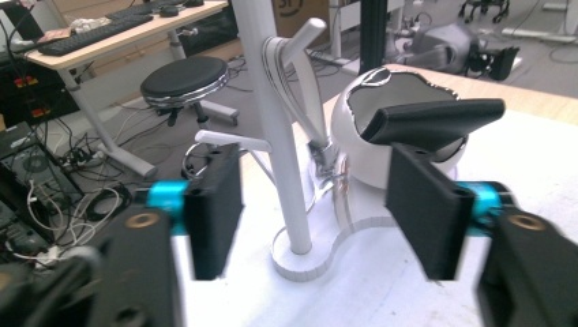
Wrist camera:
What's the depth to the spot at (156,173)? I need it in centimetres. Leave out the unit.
150.1
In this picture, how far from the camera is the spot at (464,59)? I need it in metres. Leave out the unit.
1.750
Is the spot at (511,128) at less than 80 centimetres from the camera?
Yes
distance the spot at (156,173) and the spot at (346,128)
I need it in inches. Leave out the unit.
56.2
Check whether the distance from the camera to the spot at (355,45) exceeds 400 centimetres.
No
